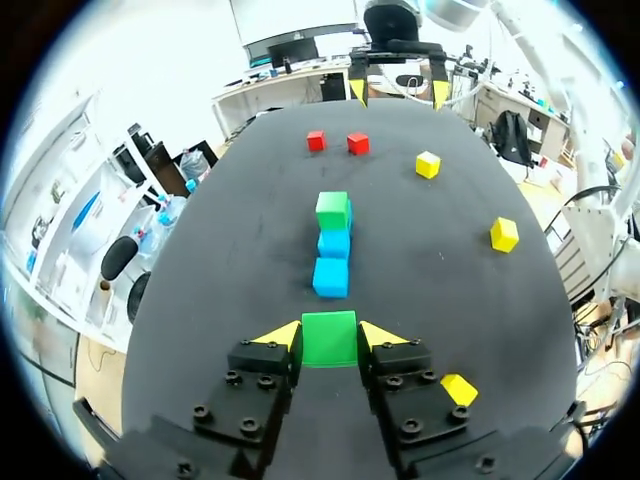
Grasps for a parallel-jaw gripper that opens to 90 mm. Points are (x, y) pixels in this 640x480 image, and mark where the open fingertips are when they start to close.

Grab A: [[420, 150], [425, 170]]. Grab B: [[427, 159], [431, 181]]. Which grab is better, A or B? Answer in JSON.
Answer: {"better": "B", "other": "finger_hits_object"}

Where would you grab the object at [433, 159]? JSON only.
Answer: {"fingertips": [[415, 172], [439, 167]]}

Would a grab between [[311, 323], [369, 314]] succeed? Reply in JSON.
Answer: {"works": false, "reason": "misses"}

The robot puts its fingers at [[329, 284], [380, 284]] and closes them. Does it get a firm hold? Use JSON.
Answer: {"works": false, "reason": "finger_hits_object"}

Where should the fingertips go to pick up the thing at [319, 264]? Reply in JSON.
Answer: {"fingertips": [[308, 281], [358, 282]]}

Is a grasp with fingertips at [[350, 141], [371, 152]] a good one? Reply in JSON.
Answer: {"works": true}

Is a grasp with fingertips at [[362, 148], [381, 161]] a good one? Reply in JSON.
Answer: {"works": false, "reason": "finger_hits_object"}

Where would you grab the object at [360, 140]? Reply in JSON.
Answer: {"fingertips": [[337, 147], [379, 147]]}

